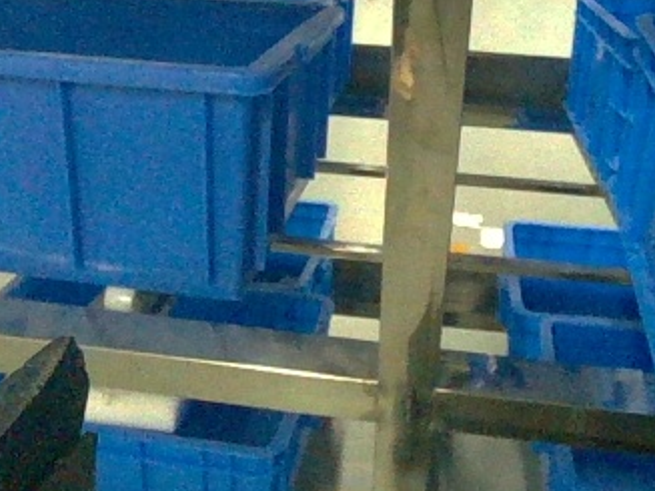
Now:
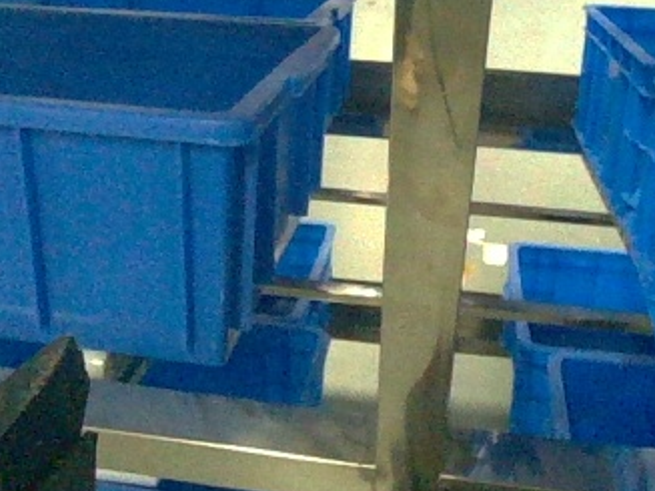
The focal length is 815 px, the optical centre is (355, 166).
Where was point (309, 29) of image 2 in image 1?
[315, 7]
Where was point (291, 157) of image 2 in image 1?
[300, 118]
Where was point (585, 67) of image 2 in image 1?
[575, 49]
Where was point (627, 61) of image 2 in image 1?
[611, 37]
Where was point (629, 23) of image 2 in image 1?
[616, 6]
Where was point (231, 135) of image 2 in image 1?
[249, 86]
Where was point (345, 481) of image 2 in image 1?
[350, 397]
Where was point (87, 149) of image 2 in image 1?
[120, 101]
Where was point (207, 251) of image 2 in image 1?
[227, 194]
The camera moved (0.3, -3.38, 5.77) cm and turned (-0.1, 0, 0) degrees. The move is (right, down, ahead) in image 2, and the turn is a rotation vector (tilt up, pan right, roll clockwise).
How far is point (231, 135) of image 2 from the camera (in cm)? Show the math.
Same point in image 1: (249, 86)
Lens distortion: small
Corrected for the turn = (249, 86) rotated by (0.1, 0, 0) degrees = (249, 85)
Parallax in y = 85 - 135 = -50 px
Pixels from centre = 85 - 166 = -81 px
Depth = (focal length * move down - pixels from centre * move ahead) / parallax = (815 * (-3.38) - (-81) * 5.77) / (-50) = (-2754.7 - (-467.37)) / (-50) = -2287.33 / (-50) = 45.7 cm
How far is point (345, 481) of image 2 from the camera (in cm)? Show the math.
Same point in image 1: (350, 397)
Lens distortion: small
Corrected for the turn = (350, 397) rotated by (0.1, 0, 0) degrees = (350, 395)
Parallax in y = 395 - 481 = -86 px
Pixels from centre = 395 - 166 = 229 px
Depth = (focal length * move down - pixels from centre * move ahead) / parallax = (815 * (-3.38) - 229 * 5.77) / (-86) = (-2754.7 - 1321.33) / (-86) = -4076.03 / (-86) = 47.4 cm
